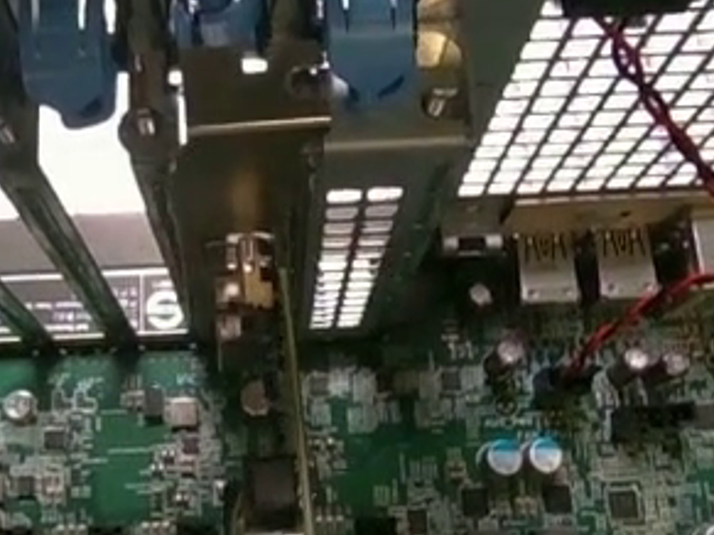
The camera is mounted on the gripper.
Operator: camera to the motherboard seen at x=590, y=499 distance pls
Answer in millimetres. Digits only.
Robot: 232
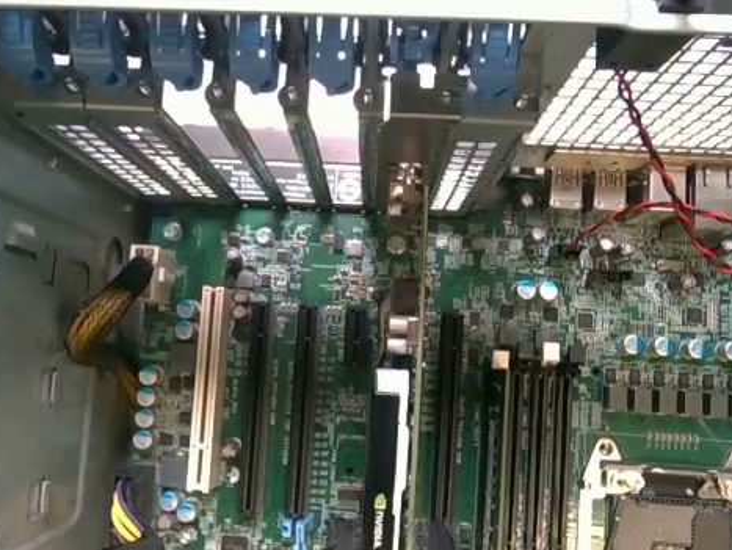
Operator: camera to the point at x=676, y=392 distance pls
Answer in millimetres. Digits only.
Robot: 257
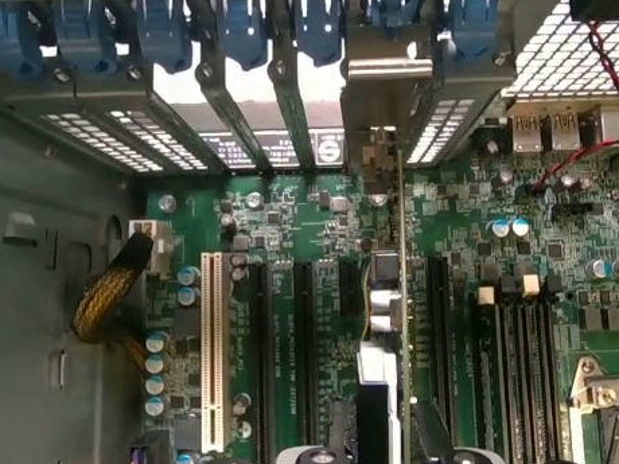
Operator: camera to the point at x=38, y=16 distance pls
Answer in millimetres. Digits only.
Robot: 141
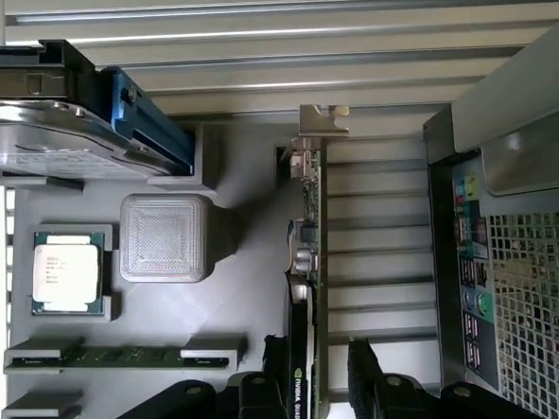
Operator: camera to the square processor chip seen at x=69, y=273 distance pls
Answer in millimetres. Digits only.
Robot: 242
